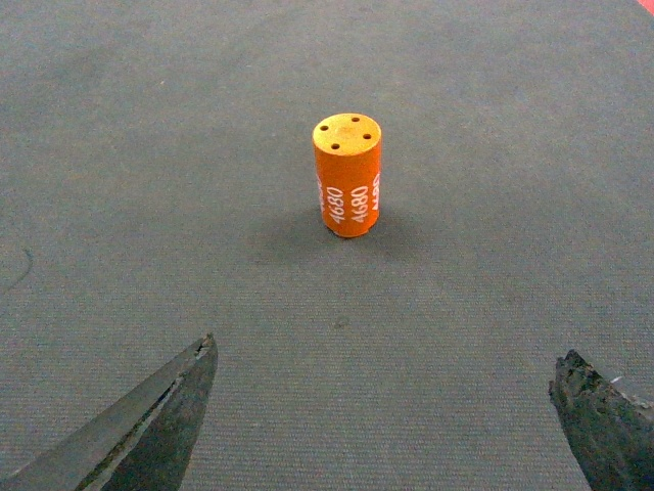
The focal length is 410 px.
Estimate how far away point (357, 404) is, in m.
0.226
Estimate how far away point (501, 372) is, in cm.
23.2
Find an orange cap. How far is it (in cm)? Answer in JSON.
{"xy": [345, 138], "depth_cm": 25.2}
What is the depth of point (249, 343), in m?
0.252
